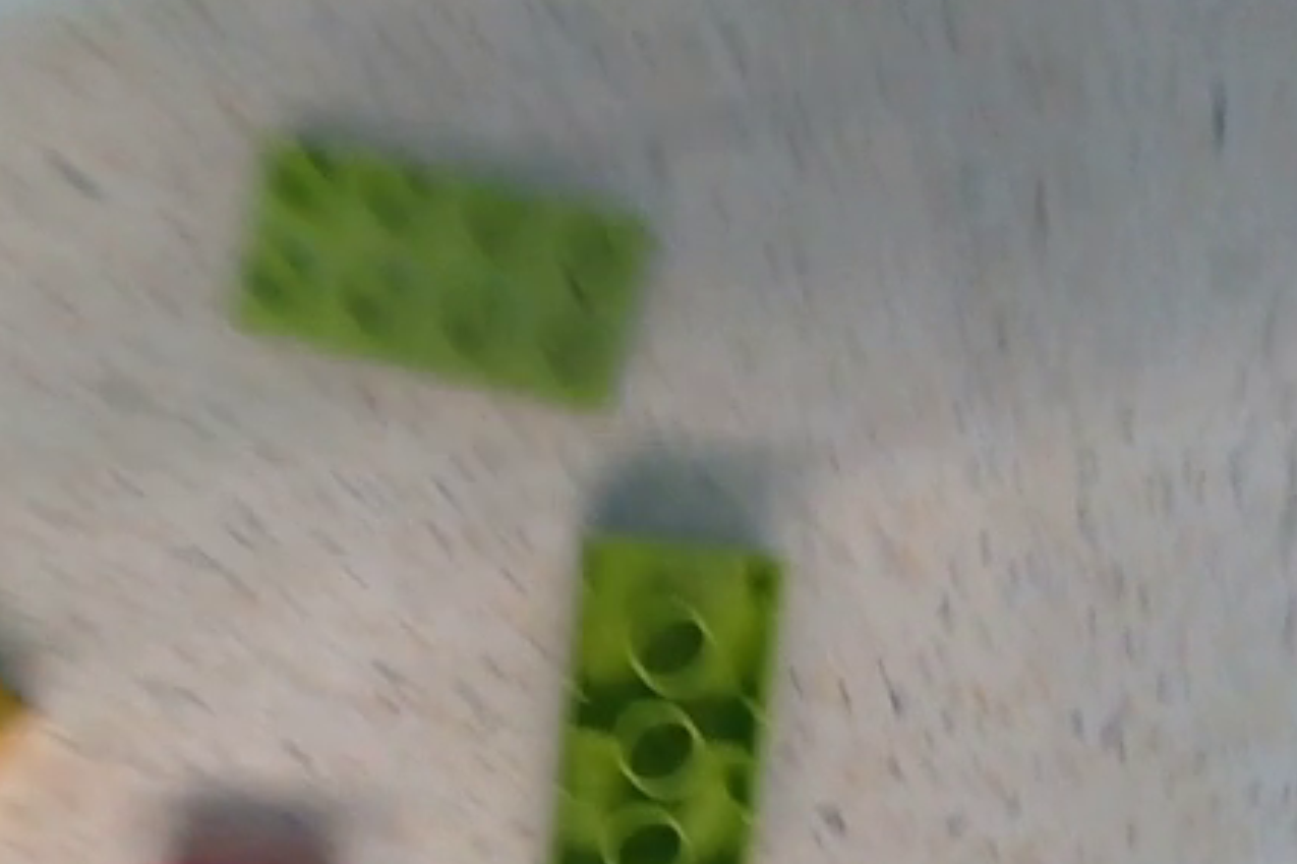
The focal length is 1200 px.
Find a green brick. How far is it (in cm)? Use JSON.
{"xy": [382, 261], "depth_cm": 19.1}
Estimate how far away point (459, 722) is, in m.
0.206
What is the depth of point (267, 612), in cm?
20.6
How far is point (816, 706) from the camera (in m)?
0.204
